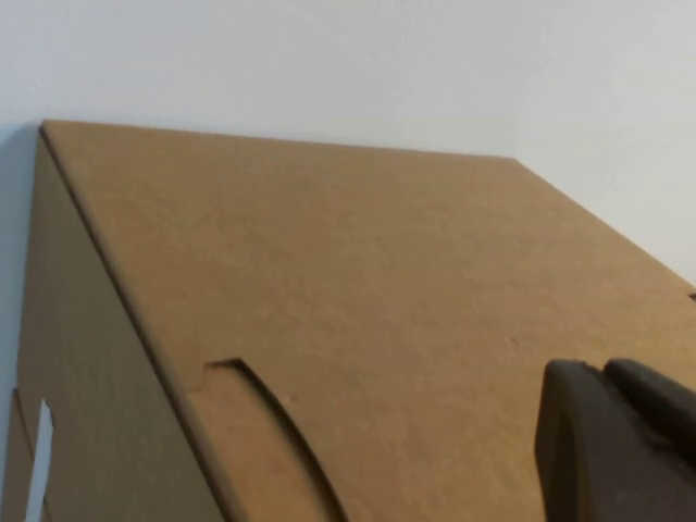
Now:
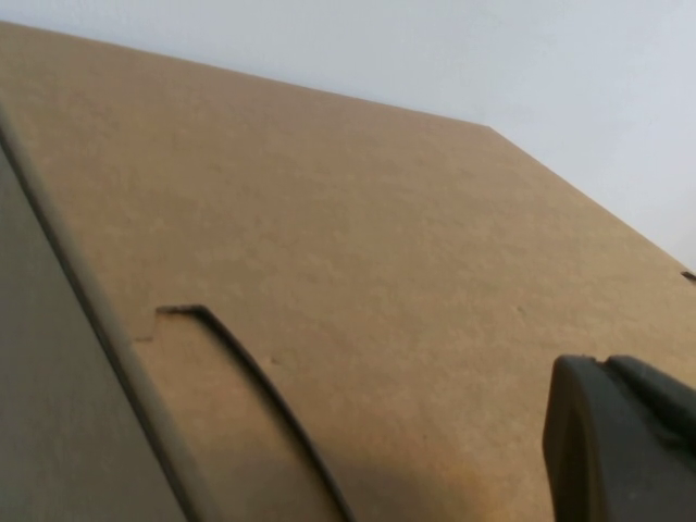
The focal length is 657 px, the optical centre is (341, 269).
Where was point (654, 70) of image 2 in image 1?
[643, 153]
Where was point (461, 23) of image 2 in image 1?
[449, 144]
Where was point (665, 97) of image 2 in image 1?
[659, 175]
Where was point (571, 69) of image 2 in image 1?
[559, 164]
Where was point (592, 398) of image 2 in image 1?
on the gripper
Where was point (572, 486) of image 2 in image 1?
on the gripper
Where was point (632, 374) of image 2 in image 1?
on the gripper
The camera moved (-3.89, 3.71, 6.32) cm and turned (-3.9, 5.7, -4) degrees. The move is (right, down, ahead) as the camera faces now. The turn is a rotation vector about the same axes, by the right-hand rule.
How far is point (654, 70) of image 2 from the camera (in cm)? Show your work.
Same point in image 1: (643, 153)
Lens distortion: small
With the camera's turn undone = (643, 153) rotated by (3.9, -5.7, 4) degrees = (579, 131)
Parallax in x = 579 - 654 = -75 px
Pixels from centre = 579 - 341 = 238 px
Depth = (focal length * move right - pixels from centre * move ahead) / parallax = (657 * (-3.89) - 238 * 6.32) / (-75) = (-2555.73 - 1504.16) / (-75) = -4059.89 / (-75) = 54.1 cm
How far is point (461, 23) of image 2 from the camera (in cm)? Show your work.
Same point in image 1: (449, 144)
Lens distortion: small
With the camera's turn undone = (449, 144) rotated by (3.9, -5.7, 4) degrees = (394, 104)
Parallax in y = 104 - 23 = 81 px
Pixels from centre = 104 - 269 = -165 px
Depth = (focal length * move down - pixels from centre * move ahead) / parallax = (657 * 3.71 - (-165) * 6.32) / 81 = (2437.47 - (-1042.8)) / 81 = 3480.27 / 81 = 43.0 cm
